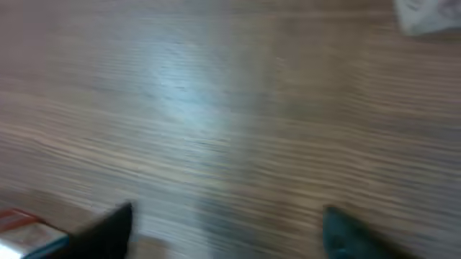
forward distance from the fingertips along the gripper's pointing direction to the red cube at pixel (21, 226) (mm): 36
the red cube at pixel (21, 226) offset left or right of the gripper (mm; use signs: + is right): -132
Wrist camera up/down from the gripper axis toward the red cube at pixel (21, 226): down
